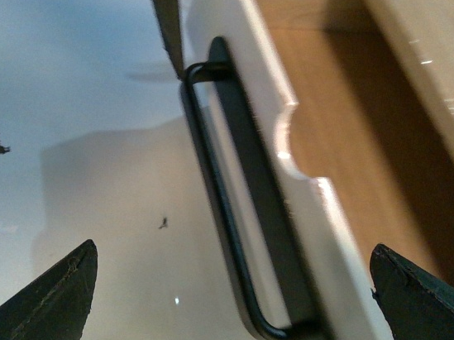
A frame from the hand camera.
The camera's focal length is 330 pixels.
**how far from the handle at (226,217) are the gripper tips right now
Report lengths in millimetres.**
67 mm

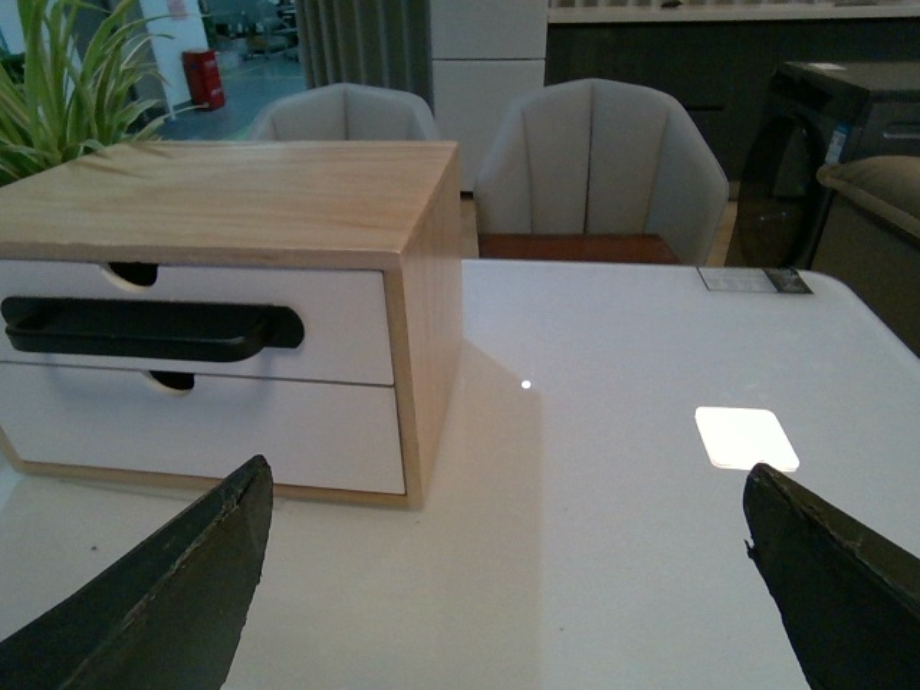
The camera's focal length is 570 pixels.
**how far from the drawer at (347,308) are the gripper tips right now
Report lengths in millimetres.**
256 mm

